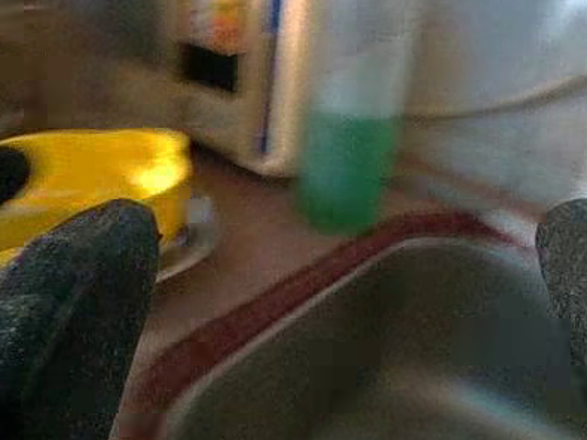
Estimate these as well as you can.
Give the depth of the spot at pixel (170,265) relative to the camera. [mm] 294
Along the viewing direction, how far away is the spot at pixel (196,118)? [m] 0.447
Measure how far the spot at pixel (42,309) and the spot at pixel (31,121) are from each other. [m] 0.410
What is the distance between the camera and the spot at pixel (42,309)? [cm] 6.5
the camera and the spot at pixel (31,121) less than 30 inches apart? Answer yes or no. Yes
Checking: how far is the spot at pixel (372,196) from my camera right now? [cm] 39.3
